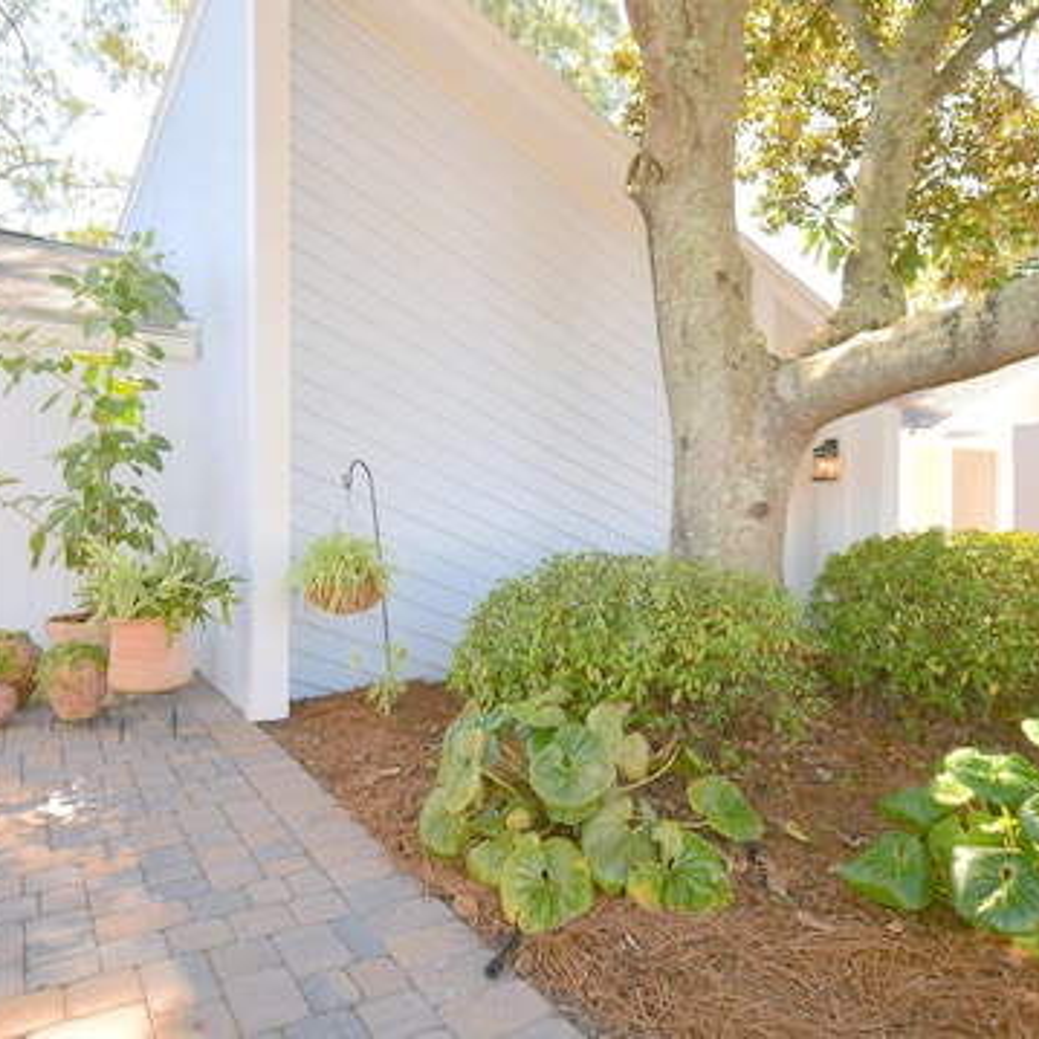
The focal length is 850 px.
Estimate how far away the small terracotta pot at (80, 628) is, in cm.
478.9
